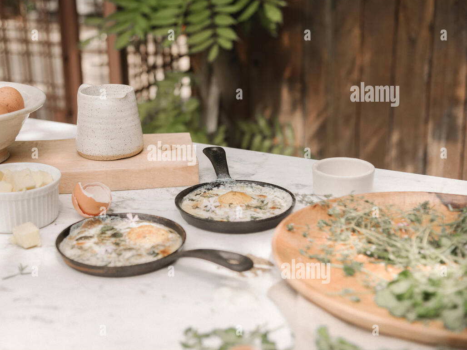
Seen from the camera, the cracked eggshell lies at a depth of 93.5 centimetres.
The camera is separated from the small white cup by 96.4 centimetres.
Lengthwise, the small white cup comes in at around 6.9 centimetres.
A grasp on the cracked eggshell requires a jaw opening of about 4.4 centimetres.
Edge to edge, the white ceramic pitcher spans 7.5 centimetres.
